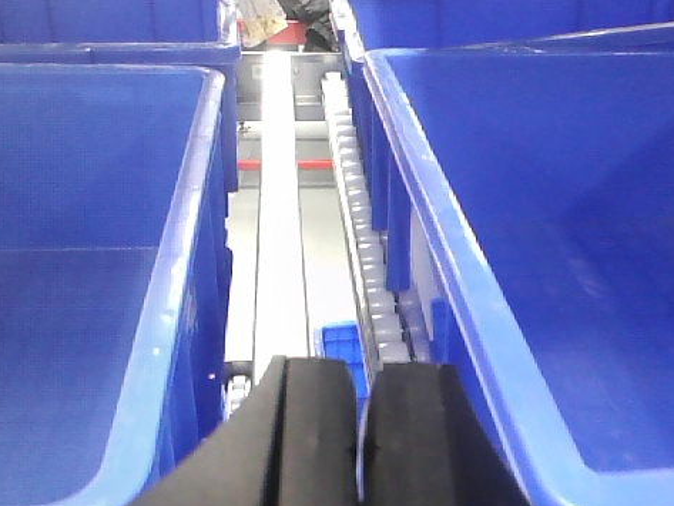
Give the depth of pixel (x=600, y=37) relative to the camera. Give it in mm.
625 mm.
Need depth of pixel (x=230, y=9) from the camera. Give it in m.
0.708 m.
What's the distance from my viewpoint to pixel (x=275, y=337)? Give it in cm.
50.6 cm.
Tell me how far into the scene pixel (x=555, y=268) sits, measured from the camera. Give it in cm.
62.6 cm.
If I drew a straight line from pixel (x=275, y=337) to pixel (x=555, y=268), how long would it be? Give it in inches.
10.7 in.
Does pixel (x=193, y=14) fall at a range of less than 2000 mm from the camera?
Yes.
